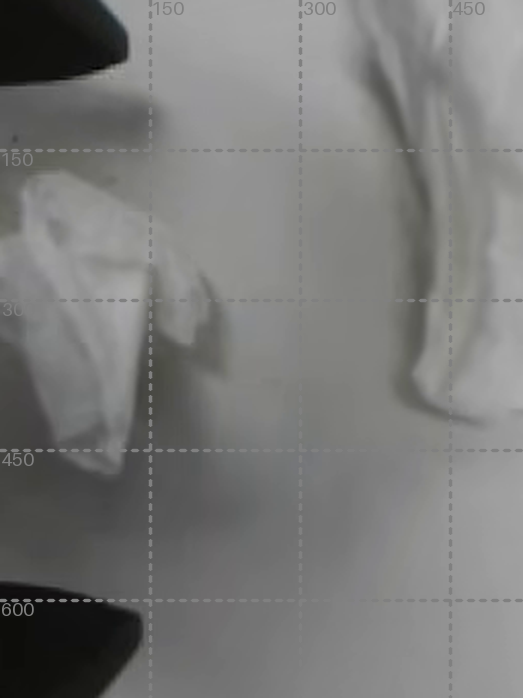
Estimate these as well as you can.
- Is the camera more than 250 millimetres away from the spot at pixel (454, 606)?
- No.
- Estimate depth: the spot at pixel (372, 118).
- 128 millimetres.
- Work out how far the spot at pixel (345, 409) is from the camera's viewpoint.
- 127 millimetres.
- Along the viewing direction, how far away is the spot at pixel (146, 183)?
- 135 millimetres.
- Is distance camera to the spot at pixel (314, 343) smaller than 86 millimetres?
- No.
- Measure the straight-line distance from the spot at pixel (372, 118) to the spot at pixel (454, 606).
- 61 millimetres.
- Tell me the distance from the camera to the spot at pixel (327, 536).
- 126 millimetres.
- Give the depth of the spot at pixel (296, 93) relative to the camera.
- 131 millimetres.
